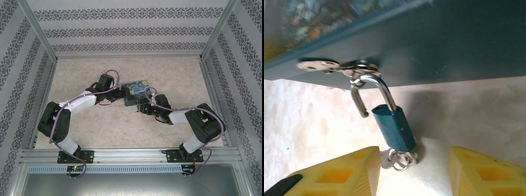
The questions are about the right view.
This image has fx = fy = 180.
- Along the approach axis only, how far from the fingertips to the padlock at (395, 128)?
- 1.0 centimeters
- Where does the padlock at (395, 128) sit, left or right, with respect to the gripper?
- Left
